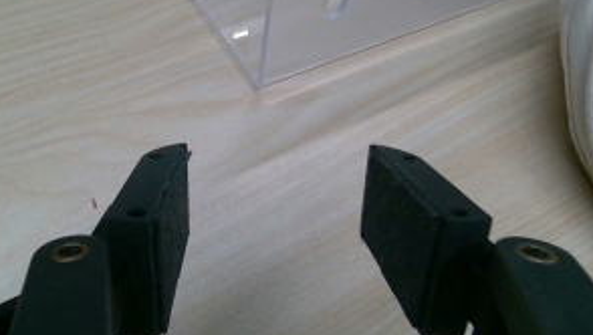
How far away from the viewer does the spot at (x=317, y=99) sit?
18.1cm.
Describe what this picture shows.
Two black gripper fingers are open over a light wood-grain surface, with part of a clear plastic object at the top and a pale, rounded object at the right edge.
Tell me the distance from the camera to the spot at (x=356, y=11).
17.2cm.
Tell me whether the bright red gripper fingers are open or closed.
They're open, but black, not red.
